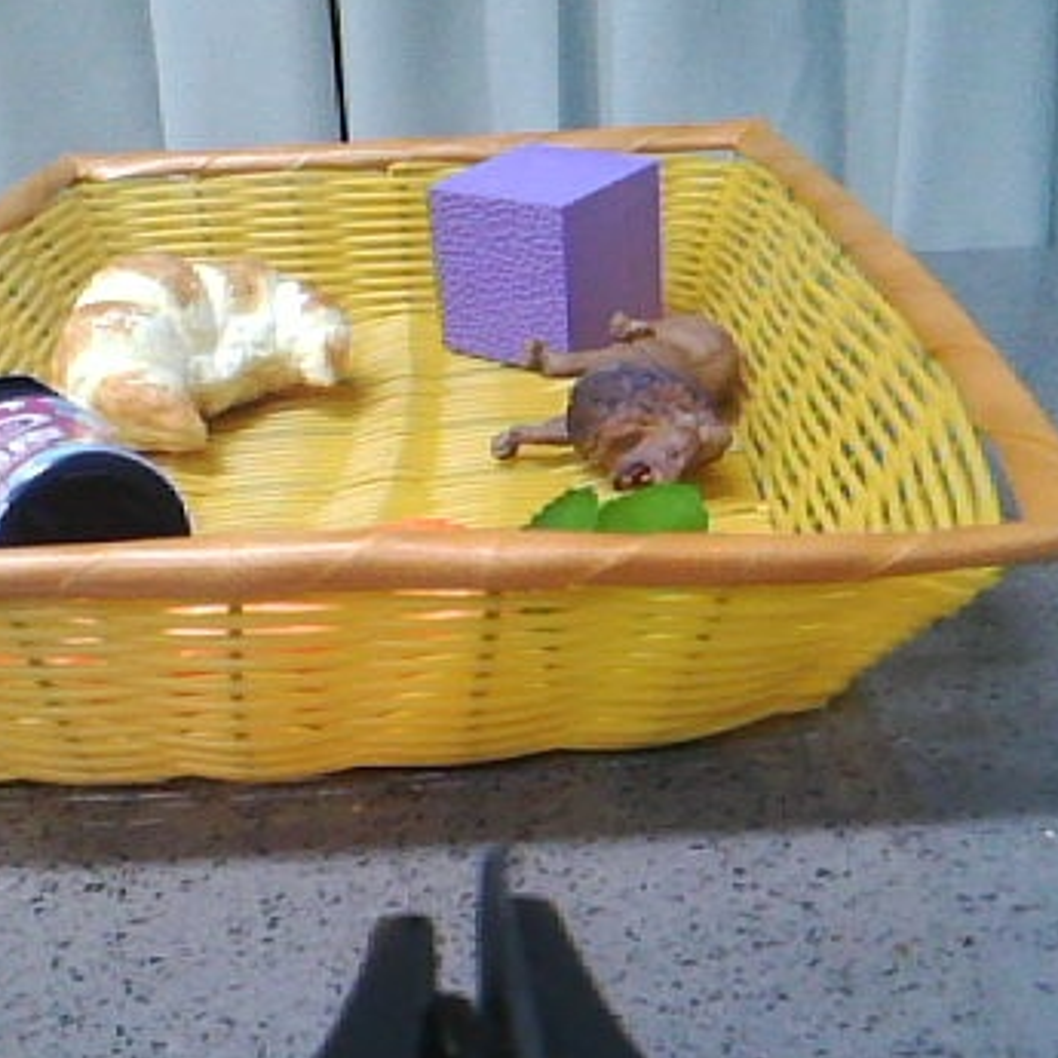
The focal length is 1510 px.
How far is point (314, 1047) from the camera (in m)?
0.24
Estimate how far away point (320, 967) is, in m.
0.26
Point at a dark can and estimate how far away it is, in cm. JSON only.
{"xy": [32, 470], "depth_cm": 34.0}
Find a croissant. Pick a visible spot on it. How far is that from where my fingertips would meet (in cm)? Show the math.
Where the fingertips would meet: pixel (480, 1025), depth ≈ 11.7 cm
Croissant: pixel (176, 338), depth ≈ 48.4 cm
Forward = object depth - fingertip depth = 48.4 - 11.7 = 36.7 cm
Right of the fingertips ≈ -8.8 cm
Down from the fingertips ≈ -11.9 cm
Total distance = √(forward² + right² + down²) = √(36.7² + (-8.8)² + (-11.9)²) = 39.6 cm
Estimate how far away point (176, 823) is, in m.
0.30
